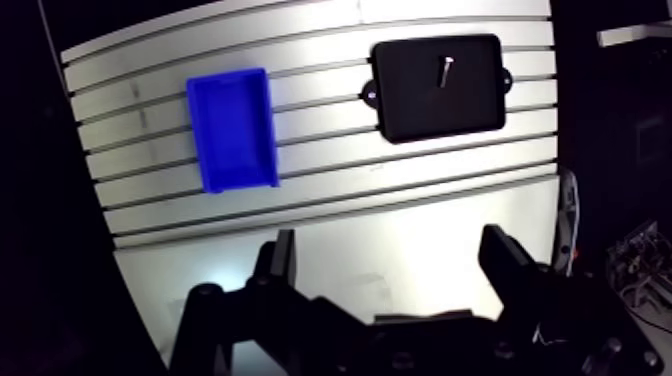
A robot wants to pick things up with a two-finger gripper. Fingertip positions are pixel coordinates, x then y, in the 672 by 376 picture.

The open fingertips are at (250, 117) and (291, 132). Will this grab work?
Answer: Yes

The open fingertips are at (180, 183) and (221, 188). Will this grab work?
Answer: No

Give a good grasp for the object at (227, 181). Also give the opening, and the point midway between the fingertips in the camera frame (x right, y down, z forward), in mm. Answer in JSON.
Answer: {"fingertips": [[181, 122], [223, 124]], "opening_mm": 60, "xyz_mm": [-161, -93, 495]}

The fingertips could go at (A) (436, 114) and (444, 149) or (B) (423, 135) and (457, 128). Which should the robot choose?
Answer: A

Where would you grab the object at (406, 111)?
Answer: [[445, 122], [447, 144]]

